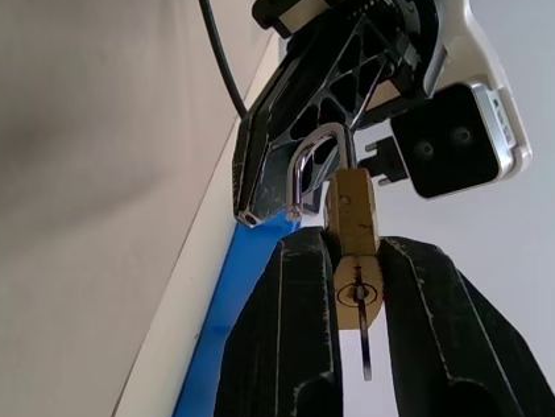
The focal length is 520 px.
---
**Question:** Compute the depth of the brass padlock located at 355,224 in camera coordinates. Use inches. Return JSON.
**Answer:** {"value_in": 4.0}

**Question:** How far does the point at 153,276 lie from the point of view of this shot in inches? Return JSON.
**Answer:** {"value_in": 12.8}

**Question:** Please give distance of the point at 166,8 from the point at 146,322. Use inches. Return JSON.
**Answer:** {"value_in": 7.2}

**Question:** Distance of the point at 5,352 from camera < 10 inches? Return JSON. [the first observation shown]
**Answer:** {"value": true}

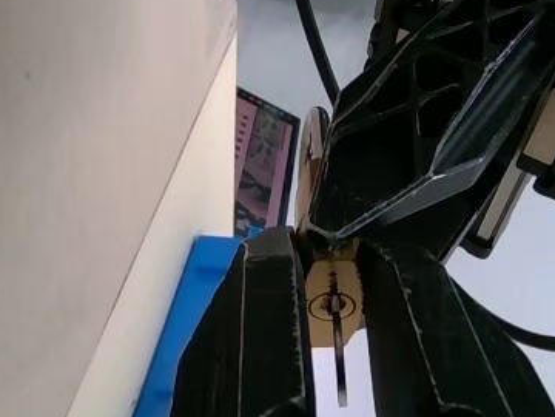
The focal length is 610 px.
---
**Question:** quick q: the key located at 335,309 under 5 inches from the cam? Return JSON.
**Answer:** {"value": true}

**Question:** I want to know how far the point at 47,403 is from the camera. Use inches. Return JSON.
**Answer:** {"value_in": 10.8}

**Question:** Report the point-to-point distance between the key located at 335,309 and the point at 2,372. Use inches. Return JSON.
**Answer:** {"value_in": 7.1}

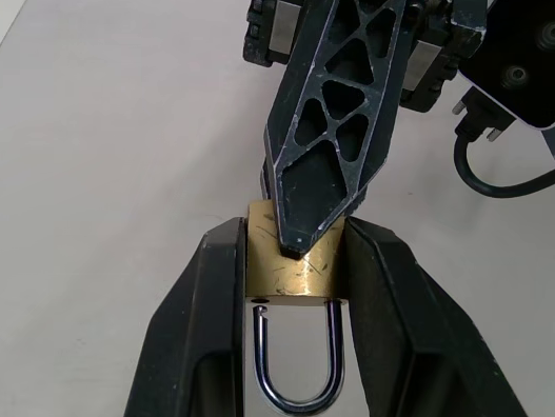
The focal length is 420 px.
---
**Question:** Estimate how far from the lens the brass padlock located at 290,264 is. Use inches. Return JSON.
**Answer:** {"value_in": 3.4}

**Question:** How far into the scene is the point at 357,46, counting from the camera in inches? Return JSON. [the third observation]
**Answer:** {"value_in": 3.8}

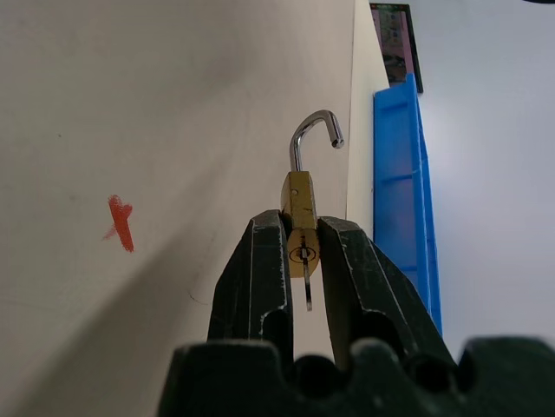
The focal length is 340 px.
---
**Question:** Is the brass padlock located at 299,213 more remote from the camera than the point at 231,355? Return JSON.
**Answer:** {"value": true}

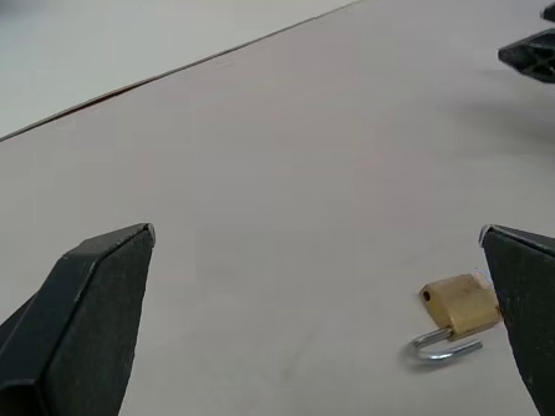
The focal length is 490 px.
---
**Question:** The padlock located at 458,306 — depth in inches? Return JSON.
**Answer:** {"value_in": 7.7}

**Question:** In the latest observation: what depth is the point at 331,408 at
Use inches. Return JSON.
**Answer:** {"value_in": 6.5}

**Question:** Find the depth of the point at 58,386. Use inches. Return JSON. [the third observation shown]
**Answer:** {"value_in": 6.9}

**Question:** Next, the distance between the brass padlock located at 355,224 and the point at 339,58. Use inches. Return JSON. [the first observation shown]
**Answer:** {"value_in": 2.2}

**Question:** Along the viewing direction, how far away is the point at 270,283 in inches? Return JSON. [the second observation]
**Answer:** {"value_in": 3.2}

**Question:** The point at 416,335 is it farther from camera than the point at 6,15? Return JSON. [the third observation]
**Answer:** {"value": false}

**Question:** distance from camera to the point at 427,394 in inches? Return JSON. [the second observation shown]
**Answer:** {"value_in": 2.5}

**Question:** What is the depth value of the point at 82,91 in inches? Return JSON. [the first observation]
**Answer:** {"value_in": 8.1}

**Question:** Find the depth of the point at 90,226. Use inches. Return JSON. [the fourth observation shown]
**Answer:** {"value_in": 3.6}

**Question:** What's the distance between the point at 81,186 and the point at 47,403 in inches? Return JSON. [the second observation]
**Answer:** {"value_in": 4.0}

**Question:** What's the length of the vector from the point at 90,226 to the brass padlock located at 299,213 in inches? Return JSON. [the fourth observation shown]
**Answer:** {"value_in": 2.3}

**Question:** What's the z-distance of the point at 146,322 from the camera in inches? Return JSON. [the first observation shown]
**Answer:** {"value_in": 12.8}

